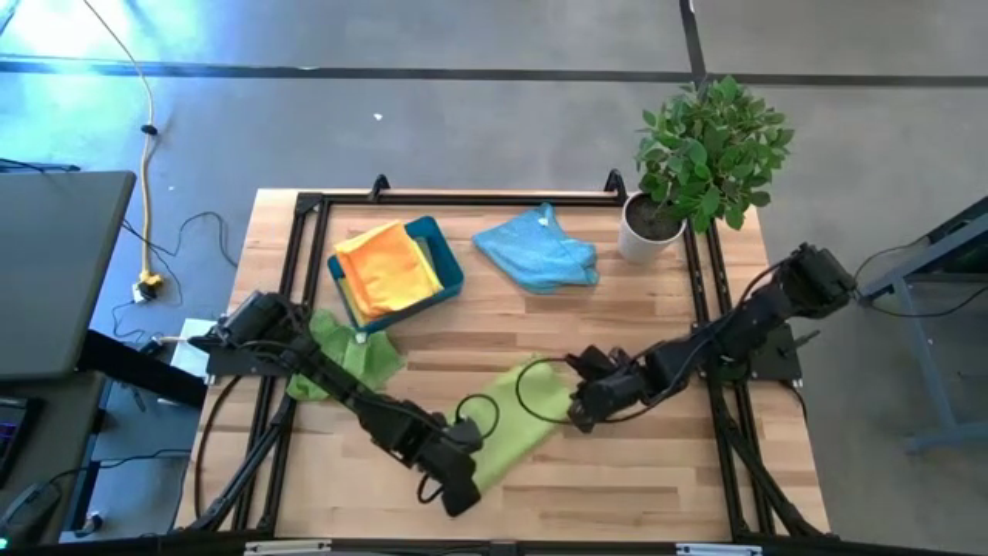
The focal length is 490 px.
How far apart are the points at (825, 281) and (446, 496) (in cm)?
65.4
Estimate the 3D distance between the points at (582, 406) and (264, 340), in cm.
52.7
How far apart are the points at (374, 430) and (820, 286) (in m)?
0.655
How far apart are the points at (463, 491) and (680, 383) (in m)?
0.388
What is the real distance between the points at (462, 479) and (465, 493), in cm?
7.3
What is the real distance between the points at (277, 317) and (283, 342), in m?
0.245
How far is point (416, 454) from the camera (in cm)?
74.1
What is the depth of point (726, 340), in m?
0.708
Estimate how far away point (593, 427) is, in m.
0.864
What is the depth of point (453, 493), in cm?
81.2
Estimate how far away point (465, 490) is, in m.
0.807
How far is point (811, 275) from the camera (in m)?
0.679
